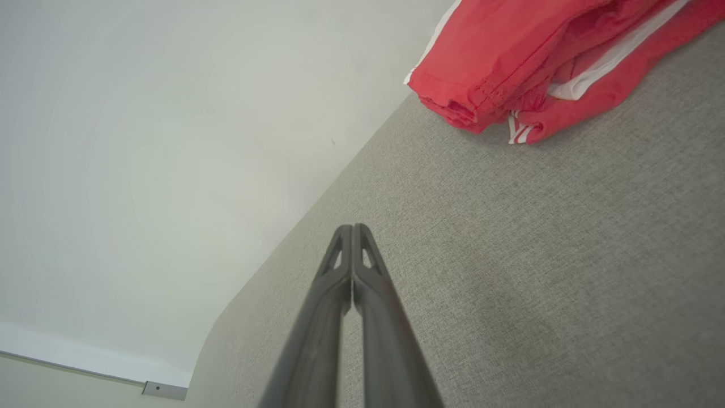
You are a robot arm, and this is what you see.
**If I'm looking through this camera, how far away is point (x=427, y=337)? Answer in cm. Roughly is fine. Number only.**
19

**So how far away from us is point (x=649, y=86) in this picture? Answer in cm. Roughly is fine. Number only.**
16

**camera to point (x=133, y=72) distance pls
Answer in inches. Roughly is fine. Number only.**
18

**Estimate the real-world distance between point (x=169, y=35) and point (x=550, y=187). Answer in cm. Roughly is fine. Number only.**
59

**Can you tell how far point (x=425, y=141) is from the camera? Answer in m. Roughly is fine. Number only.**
0.33

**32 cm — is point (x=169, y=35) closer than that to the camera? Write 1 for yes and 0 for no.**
0

